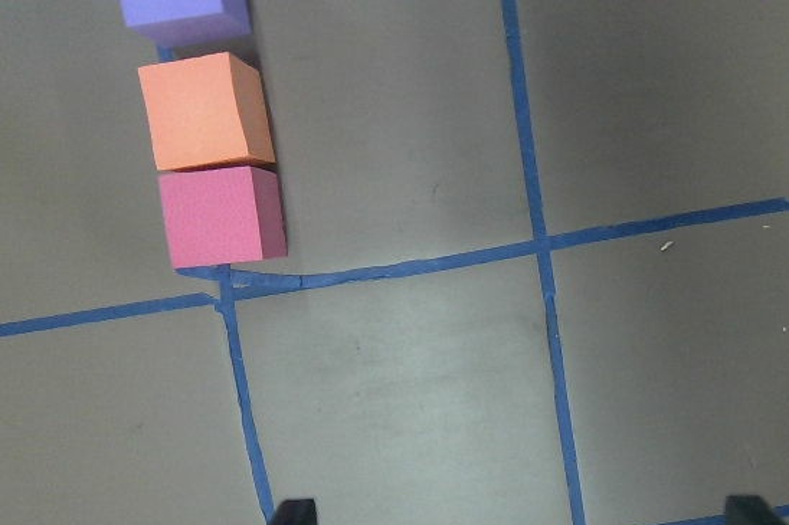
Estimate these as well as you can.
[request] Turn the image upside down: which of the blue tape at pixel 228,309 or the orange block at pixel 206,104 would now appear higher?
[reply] The blue tape
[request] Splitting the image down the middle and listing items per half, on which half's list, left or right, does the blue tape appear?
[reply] Left
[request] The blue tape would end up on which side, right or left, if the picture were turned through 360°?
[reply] Left
